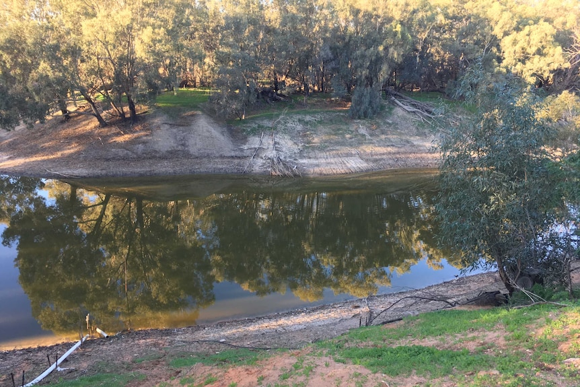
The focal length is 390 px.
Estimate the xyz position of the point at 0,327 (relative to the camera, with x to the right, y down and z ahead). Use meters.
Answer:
(-10.02, 4.63, 13.51)

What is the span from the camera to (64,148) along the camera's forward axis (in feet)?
114

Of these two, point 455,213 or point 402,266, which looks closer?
point 455,213

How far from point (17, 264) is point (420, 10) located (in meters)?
45.8

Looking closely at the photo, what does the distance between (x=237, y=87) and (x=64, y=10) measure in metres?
15.1

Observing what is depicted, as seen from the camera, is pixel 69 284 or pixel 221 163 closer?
pixel 69 284

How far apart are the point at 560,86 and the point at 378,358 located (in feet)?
179

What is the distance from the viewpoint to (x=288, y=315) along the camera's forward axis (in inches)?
562

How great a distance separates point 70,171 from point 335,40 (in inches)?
1168

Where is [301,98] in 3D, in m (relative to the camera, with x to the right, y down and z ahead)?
(1.31, -11.22, 46.19)

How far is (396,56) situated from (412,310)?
109 feet

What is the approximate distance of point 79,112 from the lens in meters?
34.3

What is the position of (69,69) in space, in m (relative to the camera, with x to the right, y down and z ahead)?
(-16.42, -9.22, 29.09)

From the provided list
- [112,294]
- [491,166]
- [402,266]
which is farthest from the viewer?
[402,266]

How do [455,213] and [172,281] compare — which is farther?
[172,281]

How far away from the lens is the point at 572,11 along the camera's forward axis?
51.9 metres

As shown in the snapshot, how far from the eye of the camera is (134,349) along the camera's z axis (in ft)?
37.7

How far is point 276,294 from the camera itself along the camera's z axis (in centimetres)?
1600

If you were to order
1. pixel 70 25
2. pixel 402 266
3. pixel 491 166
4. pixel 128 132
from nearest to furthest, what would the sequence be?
pixel 491 166 < pixel 402 266 < pixel 70 25 < pixel 128 132

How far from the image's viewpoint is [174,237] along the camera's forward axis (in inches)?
829

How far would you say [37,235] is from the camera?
69.6ft

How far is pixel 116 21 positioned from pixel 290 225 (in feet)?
68.1

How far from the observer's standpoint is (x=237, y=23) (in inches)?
1447
